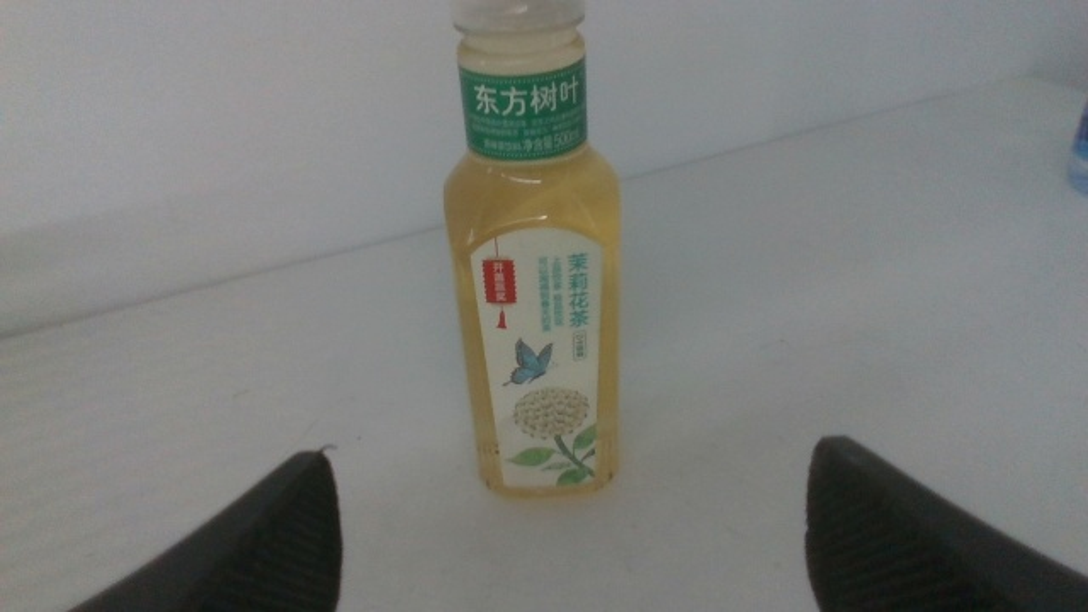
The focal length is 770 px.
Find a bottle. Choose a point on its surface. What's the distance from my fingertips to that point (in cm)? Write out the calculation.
Where the fingertips would meet: pixel (570, 506), depth ≈ 11.9 cm
Bottle: pixel (531, 184), depth ≈ 24.3 cm
Forward = object depth - fingertip depth = 24.3 - 11.9 = 12.4 cm
Right of the fingertips ≈ -0.8 cm
Down from the fingertips ≈ -6.9 cm
Distance = sqrt(forward^2 + right^2 + down^2) = sqrt(12.4^2 + (-0.8)^2 + (-6.9)^2) = 14.2 cm
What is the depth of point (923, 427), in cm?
33.9
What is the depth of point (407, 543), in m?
0.30
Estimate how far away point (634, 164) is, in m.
0.57
